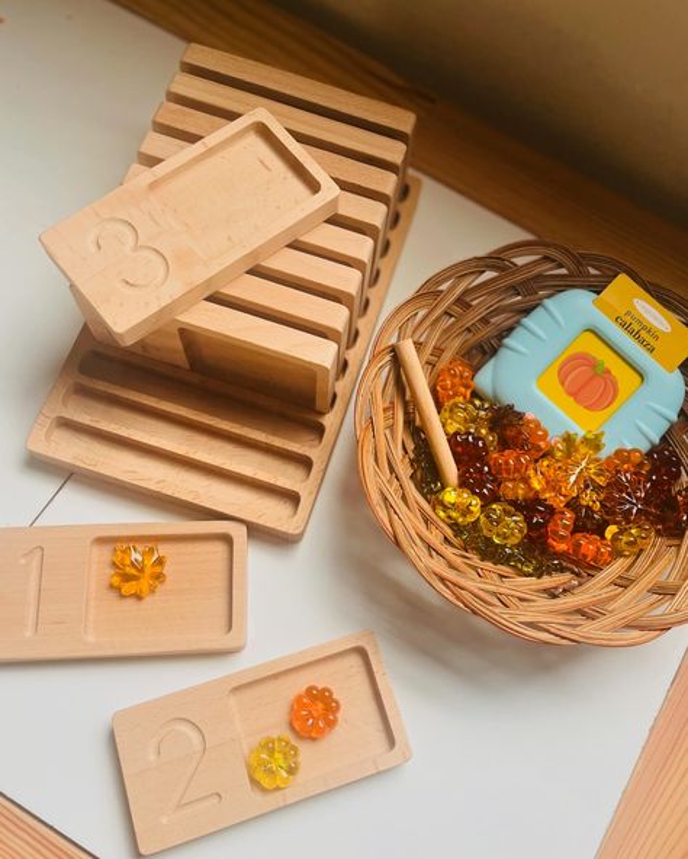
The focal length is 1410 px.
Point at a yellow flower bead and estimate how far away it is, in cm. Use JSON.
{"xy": [137, 570], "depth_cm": 64.0}
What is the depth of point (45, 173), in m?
0.717
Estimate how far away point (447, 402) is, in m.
0.648
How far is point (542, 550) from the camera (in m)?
0.640
